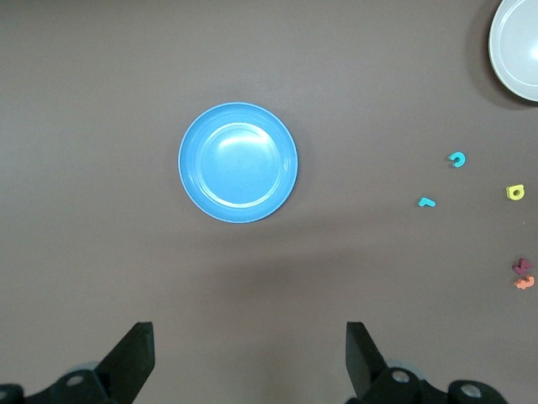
1. Whether the blue plate at pixel x=237, y=162 is to the gripper's right. Return a boolean.
False
2. What is the remaining forward travel for the fingers to reach the blue plate at pixel x=237, y=162?
Approx. 0.401 m.
